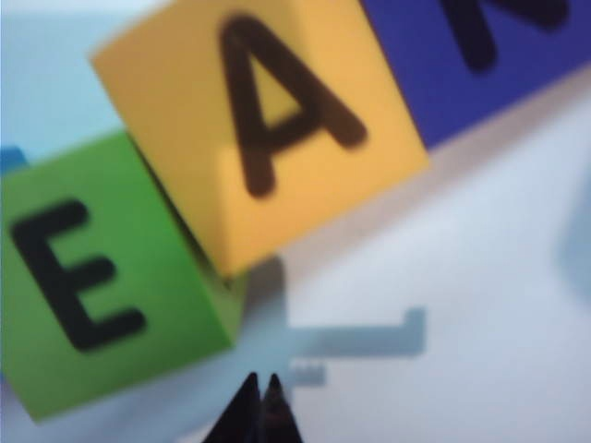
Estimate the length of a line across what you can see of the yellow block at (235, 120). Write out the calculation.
Actual size ≈ 4.8 cm
Opposite edges: (152, 167), (376, 41)
Size in the image = √((376 - 152)² + (167 - 41)²) = 257 px
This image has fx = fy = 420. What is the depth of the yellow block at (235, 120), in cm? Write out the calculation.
Depth = focal length · actual size / size in the image = 420 · 4.8 / 257 = 7.8 cm
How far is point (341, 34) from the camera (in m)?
0.08
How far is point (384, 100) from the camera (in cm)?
8.0
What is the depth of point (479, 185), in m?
0.14
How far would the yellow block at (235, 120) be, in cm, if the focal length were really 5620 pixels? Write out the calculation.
Depth = focal length · actual size / size in the image = 5620 · 4.8 / 257 = 105.0 cm
